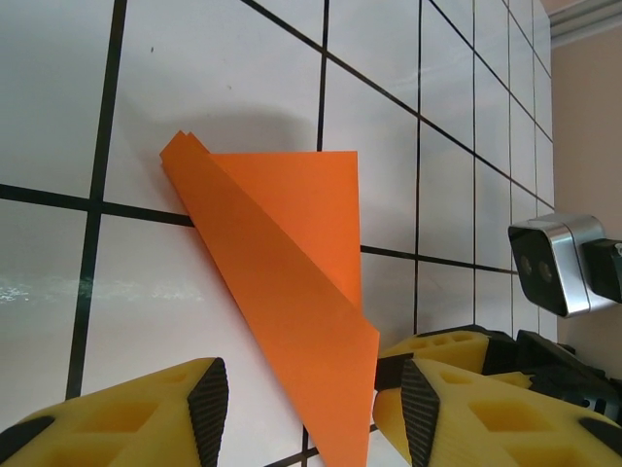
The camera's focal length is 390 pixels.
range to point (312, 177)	0.157 m.
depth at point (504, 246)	0.390 m.
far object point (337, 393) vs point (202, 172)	Point (337, 393).
